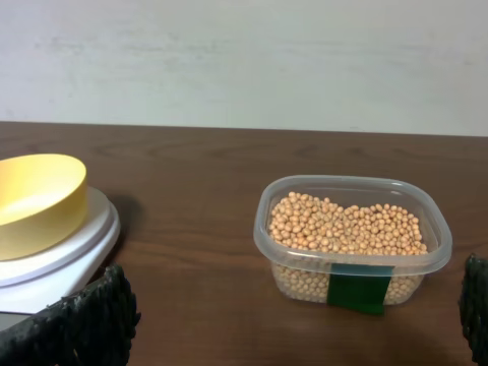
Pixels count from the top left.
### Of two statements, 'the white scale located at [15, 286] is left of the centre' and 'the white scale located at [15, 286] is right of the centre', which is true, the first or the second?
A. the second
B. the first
B

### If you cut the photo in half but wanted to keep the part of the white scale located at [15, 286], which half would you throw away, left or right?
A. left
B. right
B

